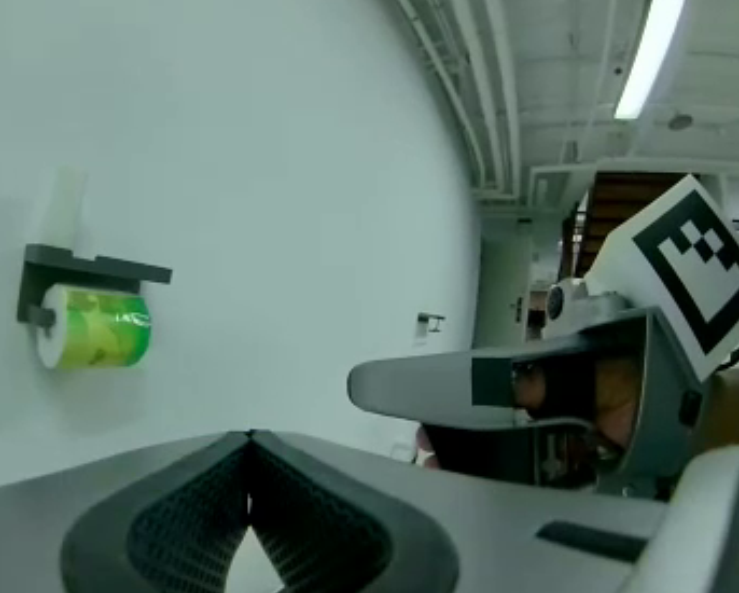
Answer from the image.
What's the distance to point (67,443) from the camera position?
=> 30.1 cm.
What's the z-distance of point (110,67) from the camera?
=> 28.7 cm.
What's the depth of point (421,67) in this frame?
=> 174.4 cm.
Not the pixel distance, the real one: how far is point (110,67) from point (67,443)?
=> 54.7 cm.
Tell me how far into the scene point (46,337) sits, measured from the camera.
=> 22.7 cm.
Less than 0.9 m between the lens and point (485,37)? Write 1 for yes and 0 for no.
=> 0
